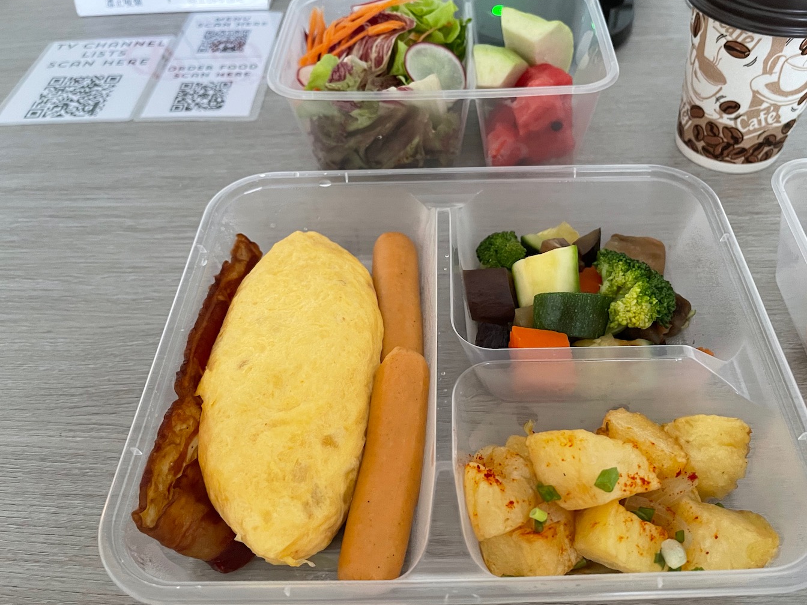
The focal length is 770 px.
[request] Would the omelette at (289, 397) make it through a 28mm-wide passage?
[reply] No
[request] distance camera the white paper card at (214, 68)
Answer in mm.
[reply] 468mm
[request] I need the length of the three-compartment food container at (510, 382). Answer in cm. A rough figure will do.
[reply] 24cm
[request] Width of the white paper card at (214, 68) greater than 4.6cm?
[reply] Yes
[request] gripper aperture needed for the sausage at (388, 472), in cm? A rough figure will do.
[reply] 2cm
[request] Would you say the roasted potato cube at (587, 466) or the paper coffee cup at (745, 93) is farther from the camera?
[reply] The paper coffee cup
